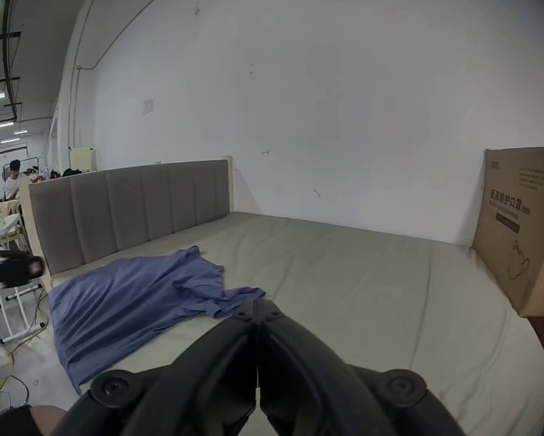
[INFO] the spot at (93, 152)/the spot at (288, 131) farther from lens: the spot at (93, 152)
[INFO] distance from camera to the spot at (301, 220): 1.200 m
[INFO] less depth (the spot at (264, 251) vs the spot at (268, 81)): the spot at (264, 251)
